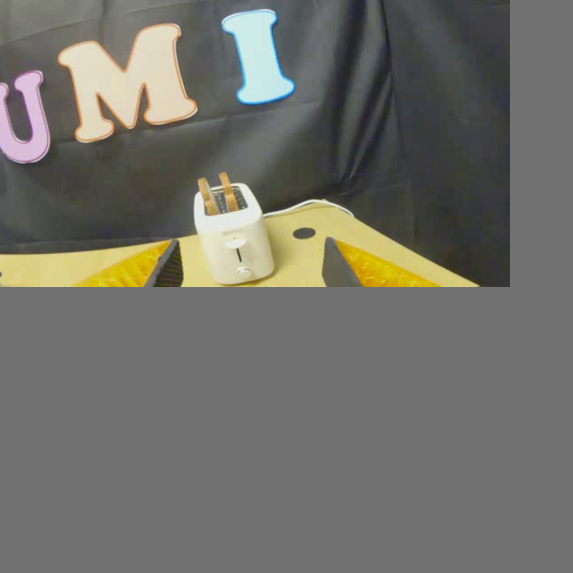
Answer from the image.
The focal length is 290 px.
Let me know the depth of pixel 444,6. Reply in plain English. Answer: Maybe 24.2 inches.
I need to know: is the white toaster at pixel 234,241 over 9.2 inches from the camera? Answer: Yes
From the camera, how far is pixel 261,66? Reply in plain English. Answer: It's roughly 31.0 inches from the lens.
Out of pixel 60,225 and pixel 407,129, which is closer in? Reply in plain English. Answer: Pixel 60,225, I think.
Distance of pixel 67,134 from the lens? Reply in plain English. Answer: That's 27.2 inches.
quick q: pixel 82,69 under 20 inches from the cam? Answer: No
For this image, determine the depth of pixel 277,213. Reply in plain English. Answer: I'd say 31.3 inches.
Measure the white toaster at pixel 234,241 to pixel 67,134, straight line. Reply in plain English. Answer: roughly 23.1 inches
